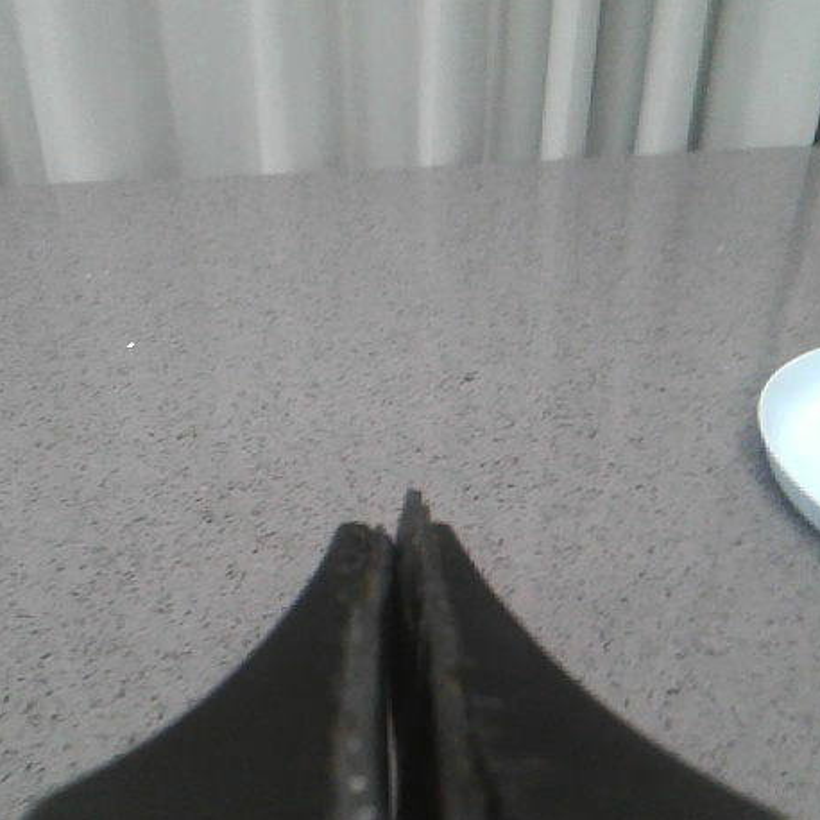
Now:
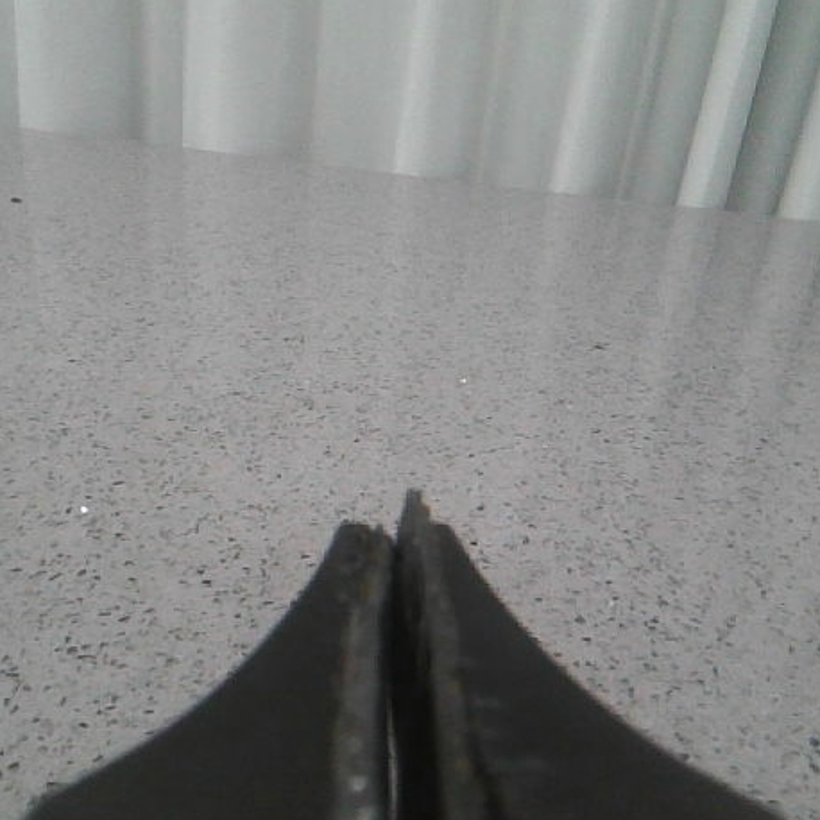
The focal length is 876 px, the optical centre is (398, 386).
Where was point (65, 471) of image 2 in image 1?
out of view
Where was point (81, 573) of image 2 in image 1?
[29, 770]
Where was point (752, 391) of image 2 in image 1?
[604, 404]
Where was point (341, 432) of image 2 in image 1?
[240, 545]
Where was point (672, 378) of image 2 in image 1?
[533, 405]
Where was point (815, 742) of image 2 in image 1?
hidden
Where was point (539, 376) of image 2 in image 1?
[415, 430]
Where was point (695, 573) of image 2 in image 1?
[551, 639]
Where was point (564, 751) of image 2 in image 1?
on the gripper
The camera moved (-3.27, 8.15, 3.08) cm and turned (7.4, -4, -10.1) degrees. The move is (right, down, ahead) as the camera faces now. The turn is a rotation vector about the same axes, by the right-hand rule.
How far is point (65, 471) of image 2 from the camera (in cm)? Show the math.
Match in image 1: out of view, so can't triangulate
Depth by eye ~ 27.1 cm
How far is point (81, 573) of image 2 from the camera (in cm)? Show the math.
Match in image 1: (29, 770)
Lens distortion: small
With the camera's turn undone = (29, 770) rotated by (-7.4, 4, 10.1) degrees = (6, 829)
Shift in y = 829 - 573 = 256 px
Pixels from centre = 829 - 386 = 443 px
Depth = (focal length * move down - pixels from centre * move ahead) / shift = (876 * 8.15 - 443 * 3.08) / 256 = (7139.4 - 1364.44) / 256 = 5774.96 / 256 = 22.6 cm
